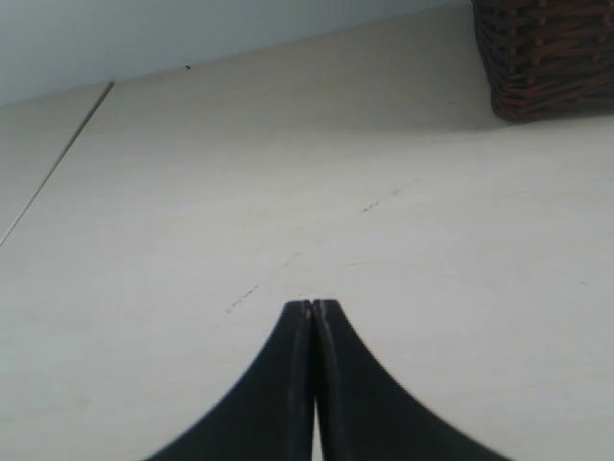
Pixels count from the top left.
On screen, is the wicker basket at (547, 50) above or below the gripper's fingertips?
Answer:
The wicker basket at (547, 50) appears above the gripper's fingertips in the frame.
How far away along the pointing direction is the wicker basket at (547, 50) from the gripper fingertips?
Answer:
Close to 10.5 in.
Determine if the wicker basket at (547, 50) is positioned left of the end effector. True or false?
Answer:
false
